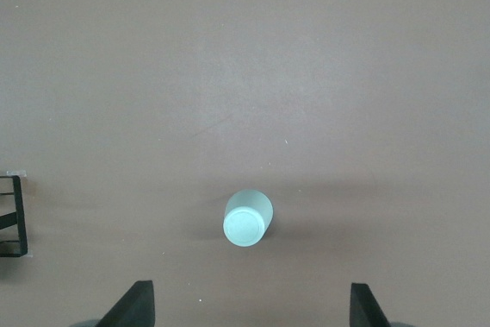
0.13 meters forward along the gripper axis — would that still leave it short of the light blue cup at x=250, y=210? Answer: yep
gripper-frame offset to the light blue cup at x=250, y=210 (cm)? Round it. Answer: 2 centimeters to the left, 3 centimeters down, 28 centimeters forward
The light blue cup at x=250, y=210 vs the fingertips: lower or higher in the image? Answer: higher
